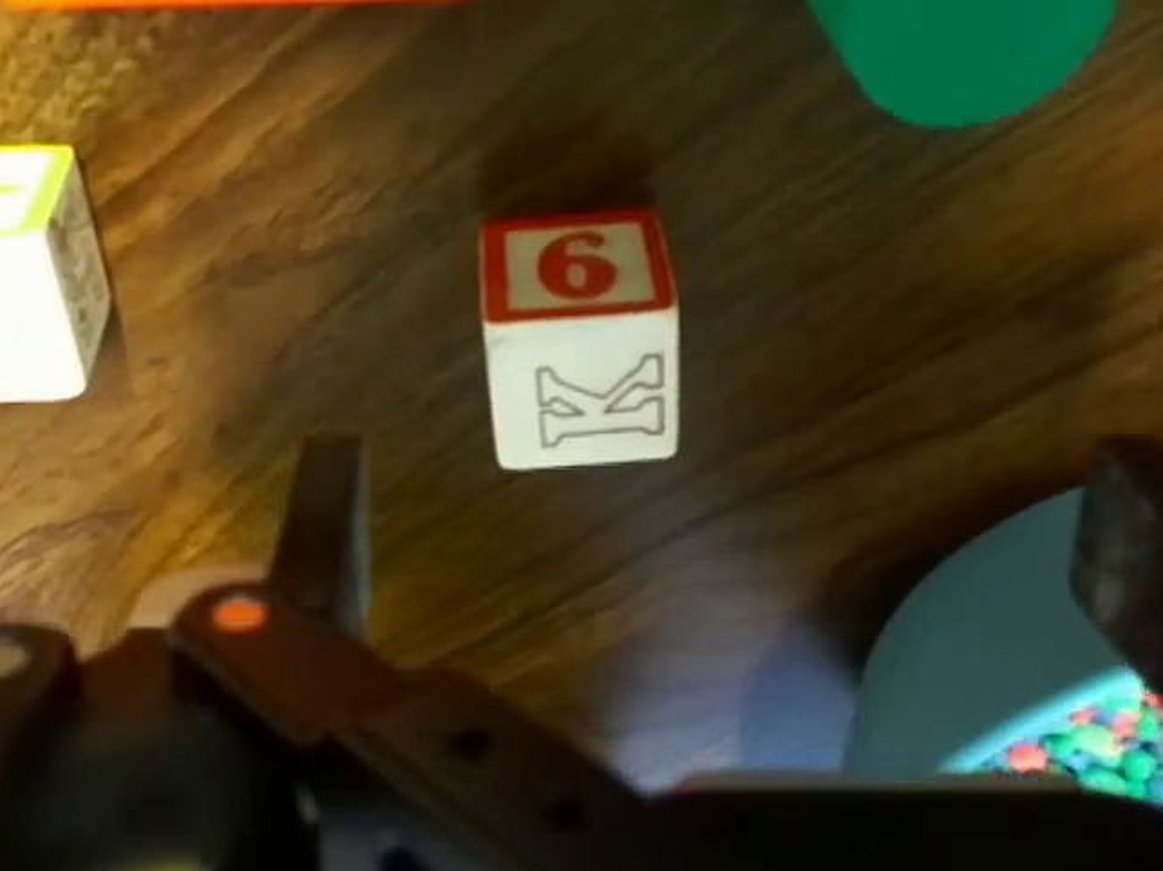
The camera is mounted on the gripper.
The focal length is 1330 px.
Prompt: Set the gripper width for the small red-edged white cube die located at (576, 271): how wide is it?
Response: 29 millimetres

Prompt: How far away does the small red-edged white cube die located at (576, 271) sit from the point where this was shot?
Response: 208 millimetres

